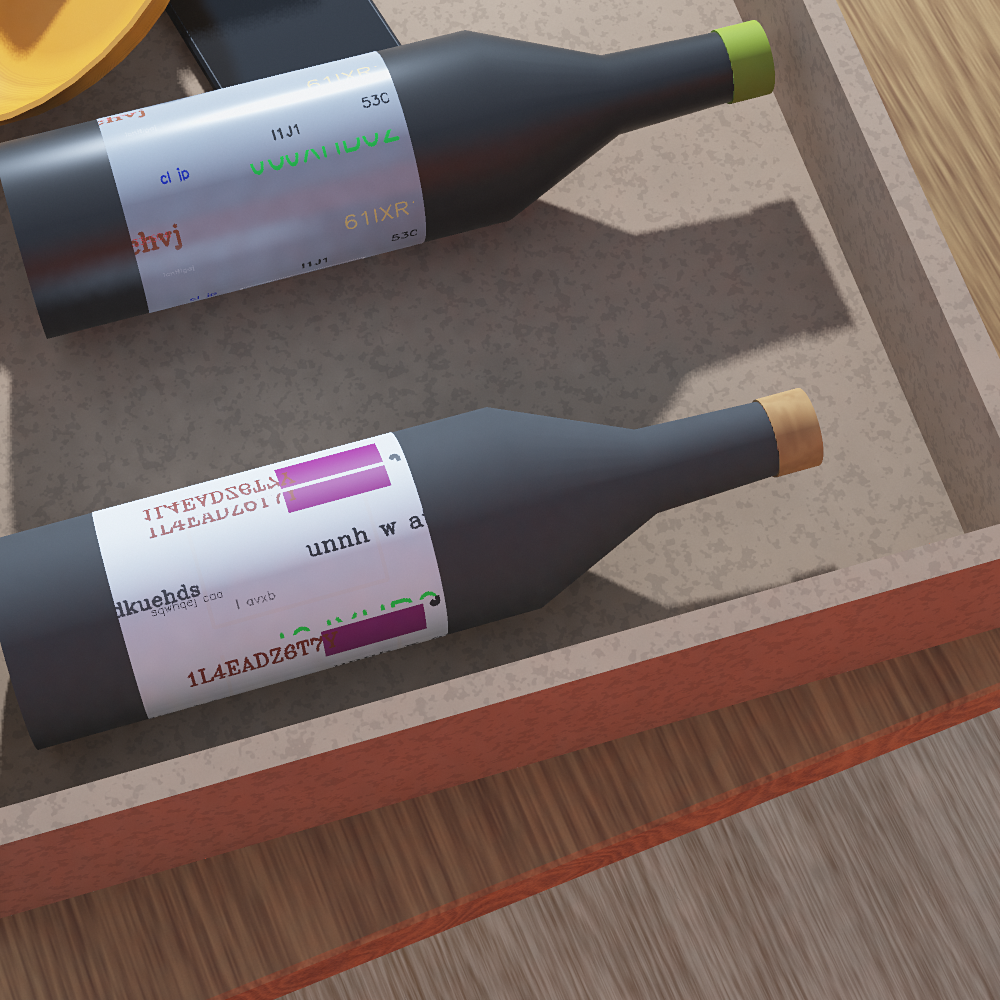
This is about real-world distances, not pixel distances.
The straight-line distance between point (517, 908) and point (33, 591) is 1015 mm.
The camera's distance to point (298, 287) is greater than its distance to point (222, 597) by 135 mm.
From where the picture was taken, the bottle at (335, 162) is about 866 mm away.
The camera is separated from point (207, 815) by 790 mm.
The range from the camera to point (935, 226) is 862 mm.
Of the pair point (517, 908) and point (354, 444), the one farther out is point (517, 908).
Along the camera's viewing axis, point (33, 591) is 788 mm out.
